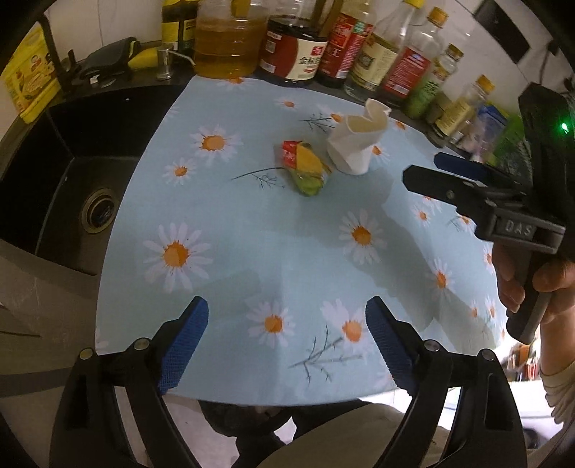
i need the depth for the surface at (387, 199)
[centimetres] Approximately 25.7 centimetres.
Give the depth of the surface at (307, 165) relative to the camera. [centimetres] Approximately 21.6 centimetres.
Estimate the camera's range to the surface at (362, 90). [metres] Approximately 0.310 metres.
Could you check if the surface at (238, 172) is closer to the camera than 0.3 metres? Yes.
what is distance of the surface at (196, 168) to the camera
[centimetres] Approximately 21.0 centimetres.
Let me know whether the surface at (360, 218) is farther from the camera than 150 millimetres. Yes.
